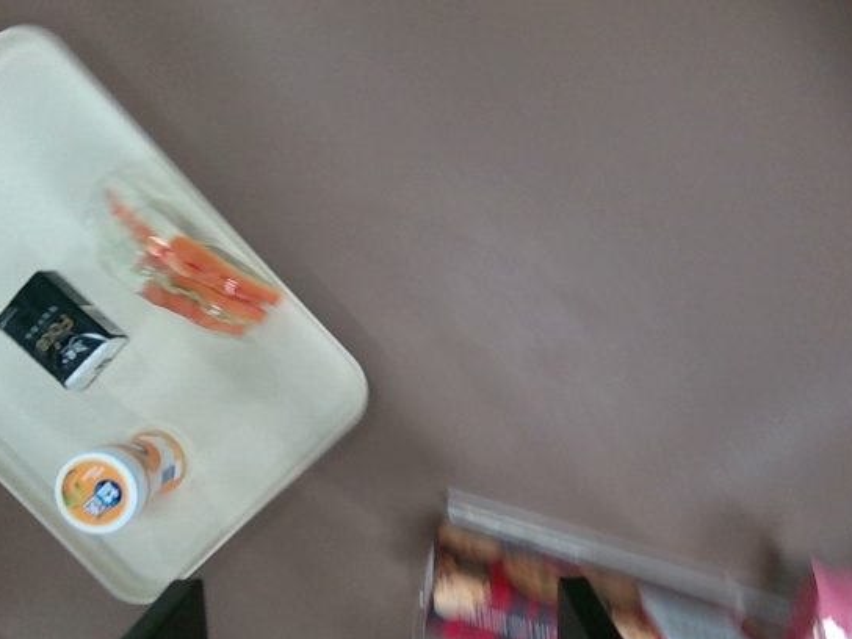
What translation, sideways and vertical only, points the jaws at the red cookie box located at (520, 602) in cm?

6.6 cm to the right, 10.9 cm down

